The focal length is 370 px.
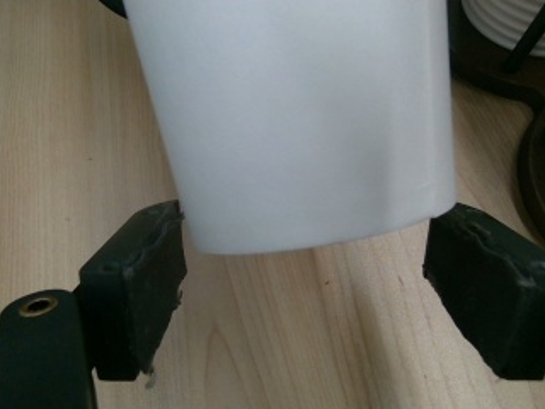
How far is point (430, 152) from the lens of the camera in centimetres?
6.6

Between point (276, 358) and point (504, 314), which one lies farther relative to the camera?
point (276, 358)

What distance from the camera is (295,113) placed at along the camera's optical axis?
0.060 m

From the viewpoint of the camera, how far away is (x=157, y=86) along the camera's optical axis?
0.082 meters

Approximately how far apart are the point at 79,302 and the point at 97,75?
7.41 inches

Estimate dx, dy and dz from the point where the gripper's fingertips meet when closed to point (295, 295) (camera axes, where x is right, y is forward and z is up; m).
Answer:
(0.000, 0.043, -0.032)

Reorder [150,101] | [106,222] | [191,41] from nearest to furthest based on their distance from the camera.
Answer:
[191,41]
[106,222]
[150,101]

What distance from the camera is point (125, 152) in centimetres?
19.4

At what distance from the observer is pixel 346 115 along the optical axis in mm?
60

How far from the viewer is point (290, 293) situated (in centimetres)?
15.6

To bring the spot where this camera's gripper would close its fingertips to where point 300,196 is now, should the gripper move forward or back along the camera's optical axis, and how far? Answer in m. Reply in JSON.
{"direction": "back", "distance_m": 0.044}

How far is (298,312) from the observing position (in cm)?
15.3

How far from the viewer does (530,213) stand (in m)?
0.153

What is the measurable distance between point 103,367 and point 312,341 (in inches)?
3.71

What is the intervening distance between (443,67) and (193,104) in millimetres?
45

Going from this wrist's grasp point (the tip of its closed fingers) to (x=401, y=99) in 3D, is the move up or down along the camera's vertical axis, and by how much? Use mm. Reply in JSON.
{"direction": "up", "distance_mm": 24}

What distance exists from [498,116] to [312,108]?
0.154 m

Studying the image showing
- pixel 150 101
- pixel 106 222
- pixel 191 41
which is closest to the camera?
pixel 191 41

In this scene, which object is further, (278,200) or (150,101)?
(150,101)

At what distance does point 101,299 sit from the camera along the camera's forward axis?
0.220 feet

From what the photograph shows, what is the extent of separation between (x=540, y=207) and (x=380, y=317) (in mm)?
78

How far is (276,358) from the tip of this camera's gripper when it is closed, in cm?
6.6

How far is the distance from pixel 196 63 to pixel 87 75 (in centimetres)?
19.1

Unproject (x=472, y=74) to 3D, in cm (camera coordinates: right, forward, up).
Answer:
(9.6, 17.6, 6.3)

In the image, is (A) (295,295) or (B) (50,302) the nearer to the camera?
(B) (50,302)

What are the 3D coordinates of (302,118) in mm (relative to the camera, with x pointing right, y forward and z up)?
(5, 60, 14)

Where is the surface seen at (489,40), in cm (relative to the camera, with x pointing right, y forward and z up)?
(10.5, 17.6, 7.9)
